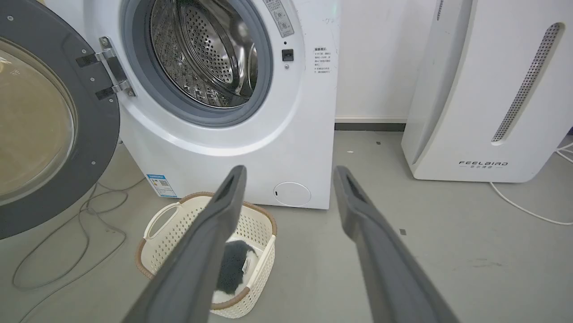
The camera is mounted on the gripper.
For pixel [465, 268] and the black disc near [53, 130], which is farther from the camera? pixel [465, 268]
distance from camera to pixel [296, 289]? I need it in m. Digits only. 0.553
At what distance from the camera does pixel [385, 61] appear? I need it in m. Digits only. 0.869
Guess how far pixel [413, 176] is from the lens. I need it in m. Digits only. 0.820
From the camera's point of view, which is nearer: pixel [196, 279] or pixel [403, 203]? pixel [196, 279]
